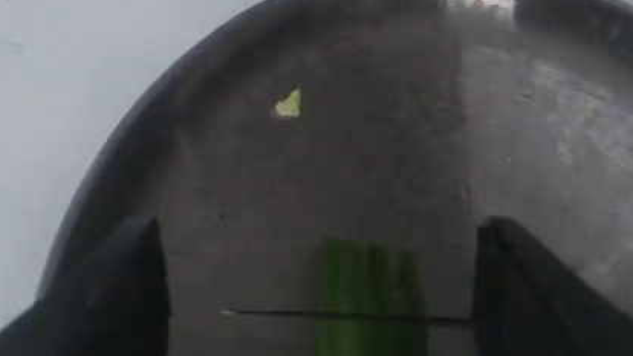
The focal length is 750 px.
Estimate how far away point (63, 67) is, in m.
0.243
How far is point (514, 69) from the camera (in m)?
0.268
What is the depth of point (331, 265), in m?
0.221
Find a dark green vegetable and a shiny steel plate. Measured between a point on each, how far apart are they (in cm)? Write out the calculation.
Dark green vegetable: at (372, 343), depth ≈ 20.2 cm
Shiny steel plate: at (575, 90), depth ≈ 26.9 cm
Offset in the image plane ≈ 10.2 cm
Depth offset = 26.9 − 20.2 = 6.7 cm
Straight-line distance = √(offset in the image plane² + depth offset²) = √(10.2² + 6.7²) = 12.2 cm
